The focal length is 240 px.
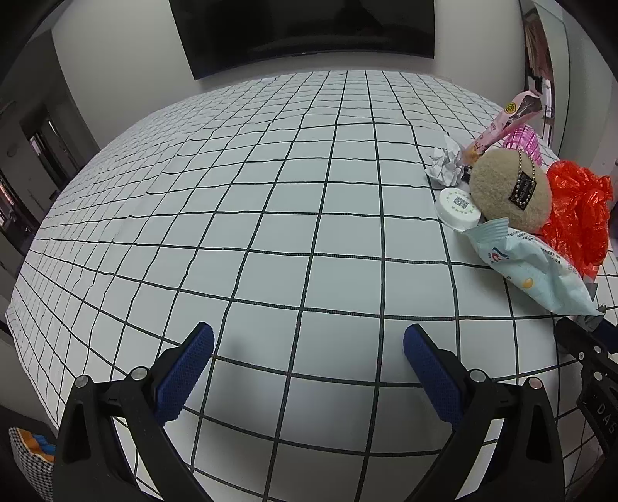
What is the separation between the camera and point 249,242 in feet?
0.559

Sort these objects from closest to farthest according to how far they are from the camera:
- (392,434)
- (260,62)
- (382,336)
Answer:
(392,434), (382,336), (260,62)

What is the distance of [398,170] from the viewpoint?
0.198 metres

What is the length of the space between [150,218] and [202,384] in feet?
0.608

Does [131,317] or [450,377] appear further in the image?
[131,317]

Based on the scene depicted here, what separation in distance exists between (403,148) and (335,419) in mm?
246

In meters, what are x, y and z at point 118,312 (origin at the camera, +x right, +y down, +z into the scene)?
(-0.162, 0.046, 0.149)

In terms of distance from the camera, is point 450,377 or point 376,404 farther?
point 376,404

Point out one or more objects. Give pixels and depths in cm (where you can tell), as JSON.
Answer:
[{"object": "checked container", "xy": [31, 455]}, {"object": "lid", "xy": [457, 206], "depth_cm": 15.0}, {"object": "blue wrapper", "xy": [528, 266]}, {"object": "dark screen", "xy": [301, 27]}]

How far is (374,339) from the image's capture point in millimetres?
120

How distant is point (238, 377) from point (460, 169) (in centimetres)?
22.8

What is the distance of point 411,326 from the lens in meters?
0.104

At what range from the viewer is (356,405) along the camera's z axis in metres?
0.101

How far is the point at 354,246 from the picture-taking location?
156 mm

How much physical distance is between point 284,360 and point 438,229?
0.136 metres

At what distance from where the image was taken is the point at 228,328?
0.440 ft

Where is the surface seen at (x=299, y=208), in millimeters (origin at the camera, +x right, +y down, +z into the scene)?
(-8, -39, 184)

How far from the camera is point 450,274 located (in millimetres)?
134
